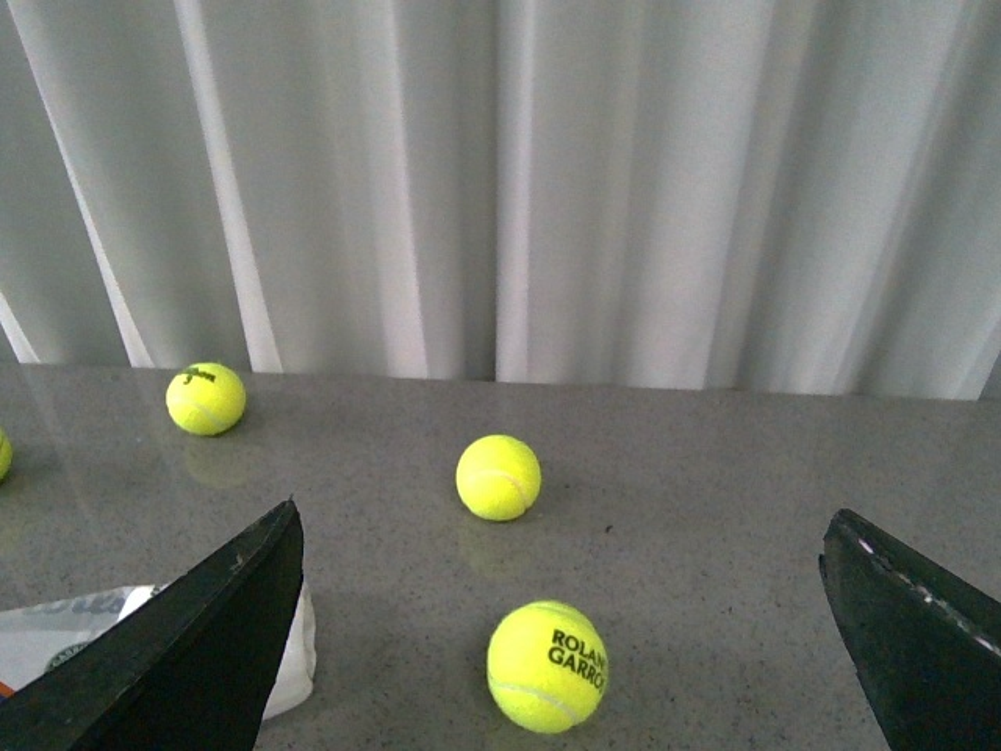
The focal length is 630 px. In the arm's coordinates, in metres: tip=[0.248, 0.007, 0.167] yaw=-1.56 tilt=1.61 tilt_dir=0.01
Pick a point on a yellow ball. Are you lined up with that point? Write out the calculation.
Yellow ball: at (548, 657)
Spot straight below the gripper: below the image
Offset right in the image ~ 0.010 m
Offset up in the image ~ 0.138 m
Image right, in the arm's axes = (cos(yaw), sin(yaw)) = (cos(-1.56), sin(-1.56)) = (0.011, -1.000)
Image up, in the arm's axes = (-sin(yaw), cos(yaw)) = (1.000, 0.011)
Move = offset right * image right + offset up * image up = 0.010 * (0.011, -1.000) + 0.138 * (1.000, 0.011) = (0.138, -0.008) m
Goal = tip + move = (0.248, 0.007) + (0.138, -0.008) = (0.386, -0.001) m
Length of the move = sqrt(0.138**2 + (-0.008)**2) = 0.138 m
Lined up (within 0.02 m)? 0.138 >= 0.02, so no
